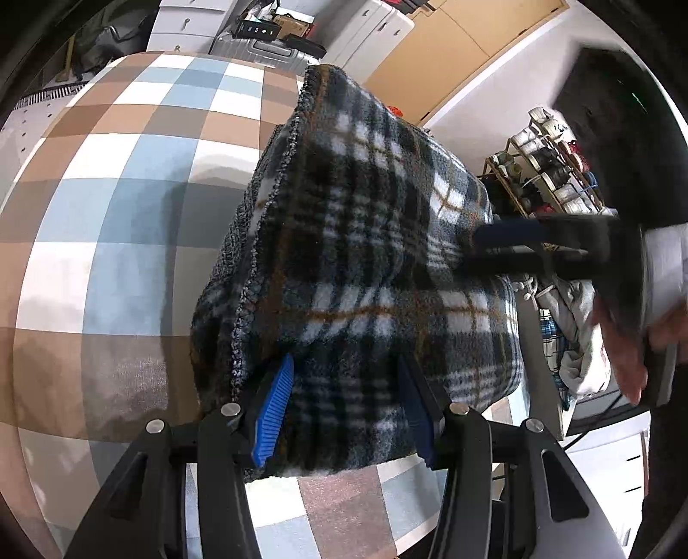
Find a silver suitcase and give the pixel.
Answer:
[258,47]

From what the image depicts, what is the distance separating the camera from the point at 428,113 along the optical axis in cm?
166.2

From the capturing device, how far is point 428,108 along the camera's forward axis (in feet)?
5.282

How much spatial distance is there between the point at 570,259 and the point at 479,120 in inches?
76.69

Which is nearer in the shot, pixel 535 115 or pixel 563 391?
pixel 563 391

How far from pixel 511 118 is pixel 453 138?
510 millimetres

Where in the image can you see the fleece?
[370, 258]

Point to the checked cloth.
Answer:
[120, 223]

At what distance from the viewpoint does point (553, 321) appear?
493 millimetres

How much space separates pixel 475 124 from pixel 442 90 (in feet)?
1.186

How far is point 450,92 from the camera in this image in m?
1.448

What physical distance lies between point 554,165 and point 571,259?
1.380 meters

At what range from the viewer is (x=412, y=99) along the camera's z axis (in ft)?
4.994

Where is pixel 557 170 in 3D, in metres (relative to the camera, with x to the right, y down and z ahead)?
(1.065, -0.622, 0.906)

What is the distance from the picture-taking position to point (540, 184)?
1.039 meters

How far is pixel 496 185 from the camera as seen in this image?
132.0cm

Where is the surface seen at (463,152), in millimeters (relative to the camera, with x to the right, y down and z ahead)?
(841, -1013, 1566)

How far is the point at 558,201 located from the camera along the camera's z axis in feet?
3.107
